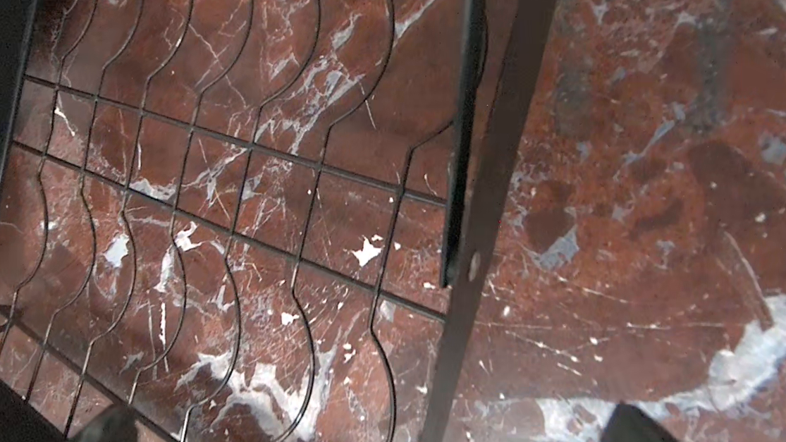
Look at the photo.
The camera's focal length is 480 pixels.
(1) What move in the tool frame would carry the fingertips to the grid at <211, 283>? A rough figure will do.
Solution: left: 7 centimetres / down: 7 centimetres / forward: 13 centimetres
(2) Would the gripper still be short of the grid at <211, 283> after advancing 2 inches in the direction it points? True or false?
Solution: true
